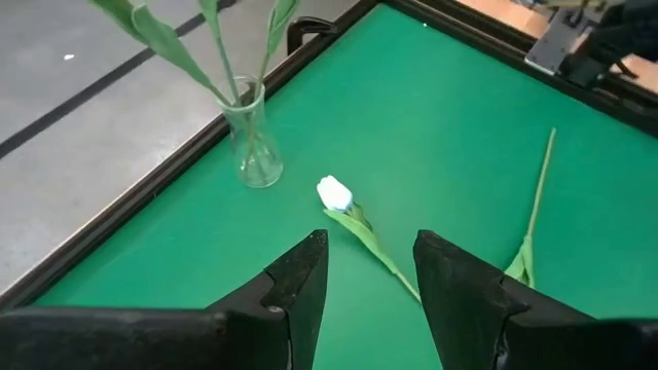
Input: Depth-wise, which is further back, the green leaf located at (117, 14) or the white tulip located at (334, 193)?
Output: the white tulip
